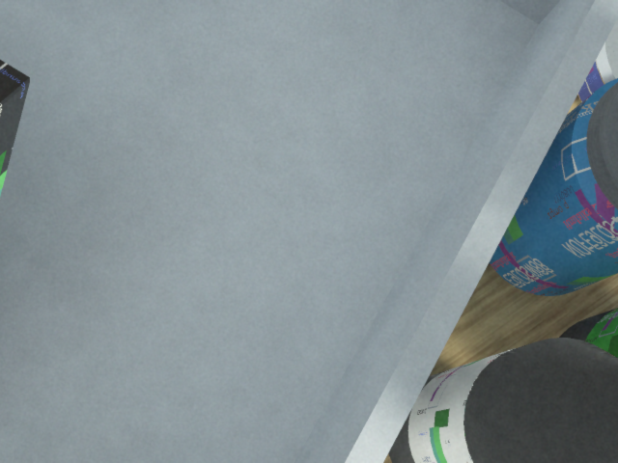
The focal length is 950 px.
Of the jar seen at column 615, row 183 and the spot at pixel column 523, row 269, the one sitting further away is the spot at pixel column 523, row 269.
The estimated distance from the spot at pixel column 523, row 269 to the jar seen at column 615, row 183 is 10.6 cm.
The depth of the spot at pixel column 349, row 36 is 50.0 cm.
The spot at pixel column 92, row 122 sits 46.5 cm from the camera.
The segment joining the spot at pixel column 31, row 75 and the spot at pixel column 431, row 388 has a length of 24.5 cm.
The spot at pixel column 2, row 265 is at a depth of 44.1 cm.
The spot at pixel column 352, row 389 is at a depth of 40.4 cm.
